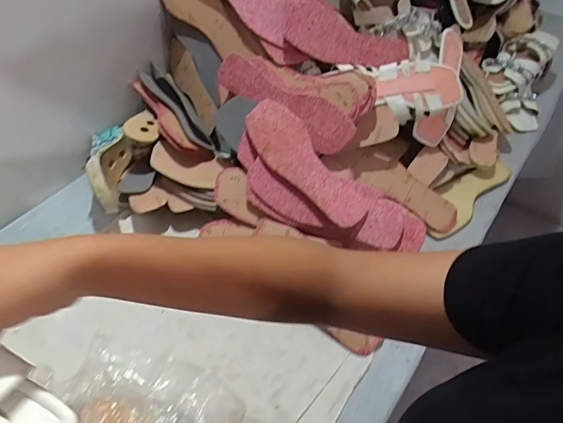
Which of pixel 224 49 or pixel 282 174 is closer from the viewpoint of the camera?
pixel 282 174

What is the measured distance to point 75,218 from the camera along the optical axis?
755 millimetres

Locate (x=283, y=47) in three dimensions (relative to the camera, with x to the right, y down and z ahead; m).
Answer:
(0.004, -0.275, 0.726)

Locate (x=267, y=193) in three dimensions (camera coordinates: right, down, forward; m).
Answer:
(-0.022, -0.028, 0.668)

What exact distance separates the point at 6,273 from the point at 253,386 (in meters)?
0.42

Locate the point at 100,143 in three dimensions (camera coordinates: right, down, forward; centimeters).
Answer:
(-33.5, -12.6, 80.2)

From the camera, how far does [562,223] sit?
191.4cm

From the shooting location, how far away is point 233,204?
0.69 m

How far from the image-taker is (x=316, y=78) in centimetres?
72.0

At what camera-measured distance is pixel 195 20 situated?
781 millimetres

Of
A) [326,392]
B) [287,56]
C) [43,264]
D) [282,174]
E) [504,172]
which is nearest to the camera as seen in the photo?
[43,264]

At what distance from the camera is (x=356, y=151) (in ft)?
2.42

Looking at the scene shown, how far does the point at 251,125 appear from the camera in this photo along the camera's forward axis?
2.260ft

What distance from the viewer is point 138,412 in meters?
0.47

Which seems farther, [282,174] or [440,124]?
[440,124]

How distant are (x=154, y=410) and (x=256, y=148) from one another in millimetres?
389

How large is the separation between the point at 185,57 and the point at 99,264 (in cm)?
64.9

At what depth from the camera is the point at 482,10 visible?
1073 millimetres

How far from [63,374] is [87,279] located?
43.3 centimetres

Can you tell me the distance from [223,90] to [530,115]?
0.72 m

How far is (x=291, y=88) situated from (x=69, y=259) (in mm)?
517

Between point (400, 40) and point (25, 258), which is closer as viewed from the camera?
point (25, 258)

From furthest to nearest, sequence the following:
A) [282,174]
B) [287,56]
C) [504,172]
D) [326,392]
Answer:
[504,172], [287,56], [282,174], [326,392]
